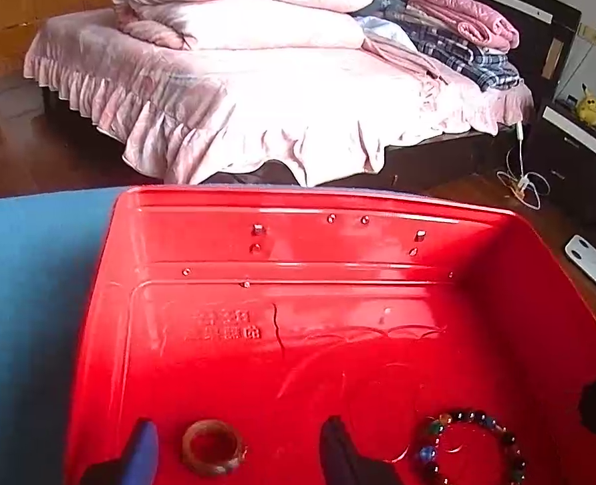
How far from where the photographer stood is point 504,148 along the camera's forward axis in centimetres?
182.9

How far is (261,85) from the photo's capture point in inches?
31.69

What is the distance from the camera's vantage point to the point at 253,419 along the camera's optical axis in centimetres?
17.9

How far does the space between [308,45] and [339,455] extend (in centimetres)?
117.5

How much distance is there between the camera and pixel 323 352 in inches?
8.56

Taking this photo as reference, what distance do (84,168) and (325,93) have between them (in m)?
0.974

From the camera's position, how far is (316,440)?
176 mm

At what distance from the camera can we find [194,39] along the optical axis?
868 mm

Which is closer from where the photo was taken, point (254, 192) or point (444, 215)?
point (254, 192)

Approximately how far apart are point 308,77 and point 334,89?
0.072 meters

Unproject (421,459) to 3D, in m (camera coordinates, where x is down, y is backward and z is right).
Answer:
(0.103, -0.176, 0.065)

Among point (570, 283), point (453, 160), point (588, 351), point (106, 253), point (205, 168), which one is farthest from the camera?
point (453, 160)

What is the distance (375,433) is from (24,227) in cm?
27.3

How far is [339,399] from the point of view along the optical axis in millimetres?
196

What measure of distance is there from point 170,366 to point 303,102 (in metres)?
0.783

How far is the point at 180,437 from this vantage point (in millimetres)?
164

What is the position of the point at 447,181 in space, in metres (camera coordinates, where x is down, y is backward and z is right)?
(-0.267, -1.612, 0.617)

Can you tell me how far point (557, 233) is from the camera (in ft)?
5.155

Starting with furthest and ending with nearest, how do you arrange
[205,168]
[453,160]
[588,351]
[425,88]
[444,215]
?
[453,160] > [425,88] > [205,168] > [444,215] > [588,351]

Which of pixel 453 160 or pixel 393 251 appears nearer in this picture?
pixel 393 251

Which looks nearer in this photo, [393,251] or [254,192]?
[254,192]

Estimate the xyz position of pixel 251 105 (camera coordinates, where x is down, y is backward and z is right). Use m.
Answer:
(-0.277, -0.789, -0.085)

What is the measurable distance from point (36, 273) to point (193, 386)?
0.133 metres
